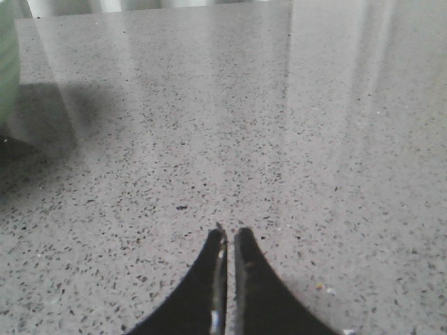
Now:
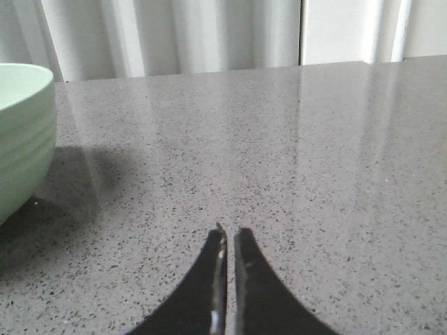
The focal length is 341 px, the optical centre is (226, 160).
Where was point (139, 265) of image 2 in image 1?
[117, 199]
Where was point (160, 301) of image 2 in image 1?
[139, 233]
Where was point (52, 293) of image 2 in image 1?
[24, 228]
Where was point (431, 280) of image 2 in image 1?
[421, 207]
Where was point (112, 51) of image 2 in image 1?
out of view
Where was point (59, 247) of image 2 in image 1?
[31, 183]
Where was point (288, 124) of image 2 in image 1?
[277, 58]
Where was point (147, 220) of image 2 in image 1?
[125, 156]
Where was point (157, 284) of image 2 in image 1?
[136, 217]
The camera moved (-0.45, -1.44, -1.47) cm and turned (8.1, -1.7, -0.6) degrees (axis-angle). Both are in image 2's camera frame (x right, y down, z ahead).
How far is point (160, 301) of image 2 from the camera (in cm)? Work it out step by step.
Match in image 1: (139, 233)
Lens distortion: small
Without the rotation = (139, 233) rotated by (-8.1, 1.7, 0.6) degrees = (145, 284)
Parallax in y = 284 - 301 = -17 px
Pixels from centre = 284 - 160 = 124 px
Depth = (focal length × move down - pixels from centre × move ahead) / parallax = (341 × (-1.44) - 124 × (-1.47)) / (-17) = (-491.04 - (-182.28)) / (-17) = -308.76 / (-17) = 18.2 cm
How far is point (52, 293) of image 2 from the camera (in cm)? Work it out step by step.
Match in image 1: (24, 228)
Lens distortion: small
Without the rotation = (24, 228) rotated by (-8.1, 1.7, 0.6) degrees = (29, 276)
Parallax in x = 29 - 52 = -23 px
Pixels from centre = 29 - 226 = -197 px
Depth = (focal length × move right - pixels from centre × move ahead) / parallax = (341 × (-0.45) - (-197) × (-1.47)) / (-23) = (-153.45 - 289.59) / (-23) = -443.04 / (-23) = 19.3 cm
